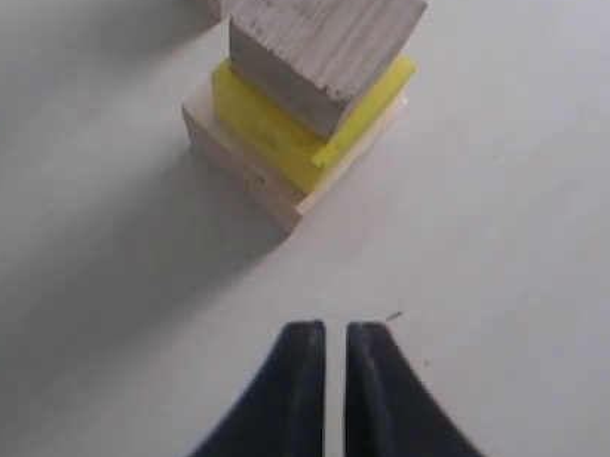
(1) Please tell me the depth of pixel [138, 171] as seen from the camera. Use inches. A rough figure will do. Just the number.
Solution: 16
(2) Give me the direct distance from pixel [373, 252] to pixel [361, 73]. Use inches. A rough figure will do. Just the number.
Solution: 8
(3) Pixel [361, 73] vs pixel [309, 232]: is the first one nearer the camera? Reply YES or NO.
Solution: YES.
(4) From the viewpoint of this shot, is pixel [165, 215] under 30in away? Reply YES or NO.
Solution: YES.
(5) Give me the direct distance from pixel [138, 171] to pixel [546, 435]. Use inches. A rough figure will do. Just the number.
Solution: 11
